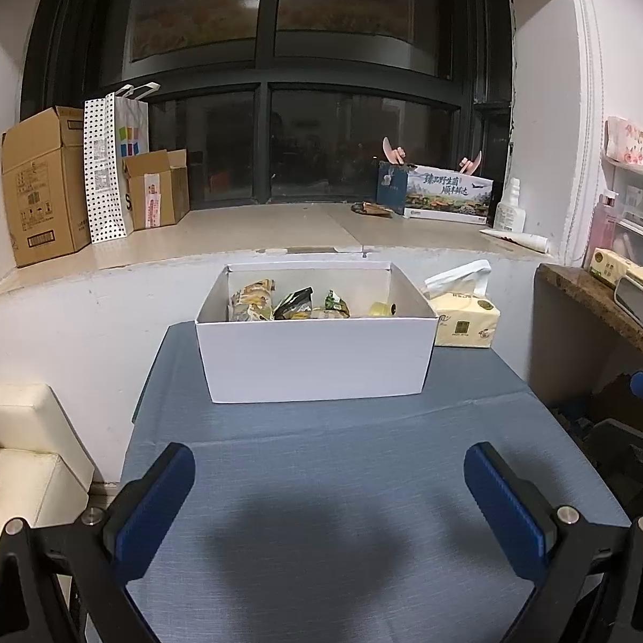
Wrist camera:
Determine the physical width of the white cardboard box at (357, 357).
(A) 27.8 cm
(B) 42.6 cm
A
